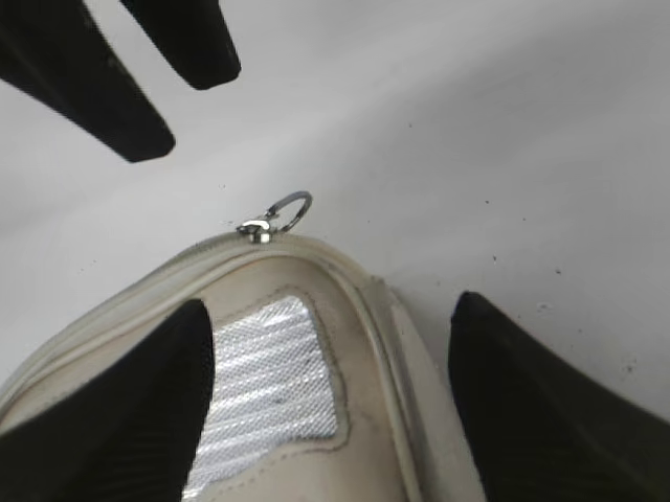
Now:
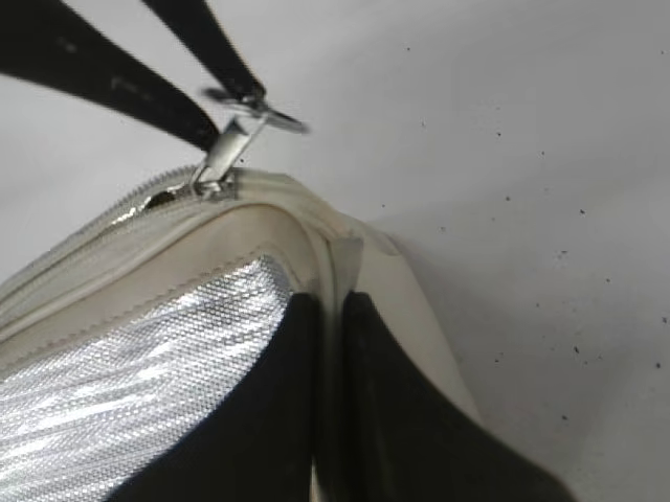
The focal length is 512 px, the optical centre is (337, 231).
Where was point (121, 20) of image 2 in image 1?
[157, 91]
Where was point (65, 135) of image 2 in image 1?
[100, 190]
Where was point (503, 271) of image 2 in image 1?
hidden
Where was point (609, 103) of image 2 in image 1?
[581, 174]
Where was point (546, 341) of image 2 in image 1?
hidden
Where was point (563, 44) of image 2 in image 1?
[541, 125]
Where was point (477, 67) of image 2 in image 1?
[470, 141]
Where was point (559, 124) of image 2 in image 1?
[540, 191]
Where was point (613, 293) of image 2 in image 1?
[590, 336]
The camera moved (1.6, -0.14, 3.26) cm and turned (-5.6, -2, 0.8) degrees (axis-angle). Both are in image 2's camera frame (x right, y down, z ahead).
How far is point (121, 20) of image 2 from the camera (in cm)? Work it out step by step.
Match in image 1: (157, 91)
Lens distortion: small
With the camera's turn undone = (157, 91) rotated by (5.6, 2, -0.8) degrees = (169, 40)
Parallax in x = 169 − 121 = 48 px
Pixels from centre = 169 − 337 = -168 px
Depth = (focal length × move right − pixels from centre × move ahead) / parallax = (512 × 1.6 − (-168) × 3.26) / 48 = (819.2 − (-547.68)) / 48 = 1366.88 / 48 = 28.5 cm
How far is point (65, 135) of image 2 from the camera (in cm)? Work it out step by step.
Match in image 1: (100, 190)
Lens distortion: small
With the camera's turn undone = (100, 190) rotated by (5.6, 2, -0.8) degrees = (118, 143)
Parallax in x = 118 − 65 = 53 px
Pixels from centre = 118 − 337 = -219 px
Depth = (focal length × move right − pixels from centre × move ahead) / parallax = (512 × 1.6 − (-219) × 3.26) / 53 = (819.2 − (-713.94)) / 53 = 1533.14 / 53 = 28.9 cm
